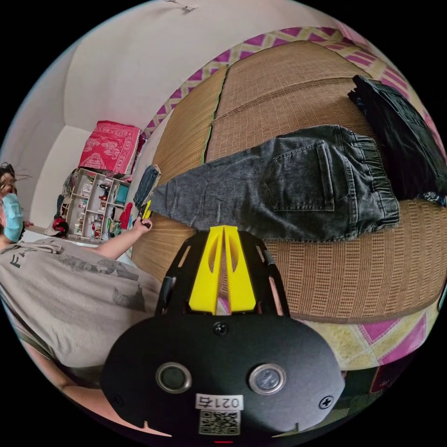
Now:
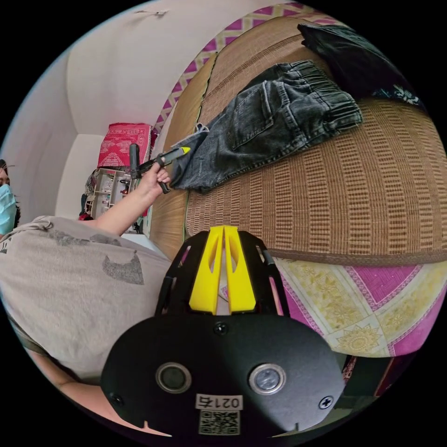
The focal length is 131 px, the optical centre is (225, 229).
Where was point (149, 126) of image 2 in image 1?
[138, 130]
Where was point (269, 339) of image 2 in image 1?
on the gripper
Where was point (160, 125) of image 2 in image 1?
[150, 131]
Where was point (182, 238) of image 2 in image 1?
hidden
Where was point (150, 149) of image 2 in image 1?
[135, 154]
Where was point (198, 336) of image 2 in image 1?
on the gripper
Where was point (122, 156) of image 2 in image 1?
[105, 158]
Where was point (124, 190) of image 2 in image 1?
[103, 195]
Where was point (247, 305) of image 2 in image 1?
on the gripper
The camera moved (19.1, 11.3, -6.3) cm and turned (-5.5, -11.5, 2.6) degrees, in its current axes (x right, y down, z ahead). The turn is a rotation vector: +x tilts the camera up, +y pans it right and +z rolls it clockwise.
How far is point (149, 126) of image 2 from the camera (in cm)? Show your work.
Same point in image 1: (138, 130)
Lens distortion: too large to triangulate
Depth ≈ 197.6 cm
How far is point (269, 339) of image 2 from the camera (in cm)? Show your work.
Same point in image 1: it moves with the camera, so can't triangulate
Depth ≈ 4.0 cm
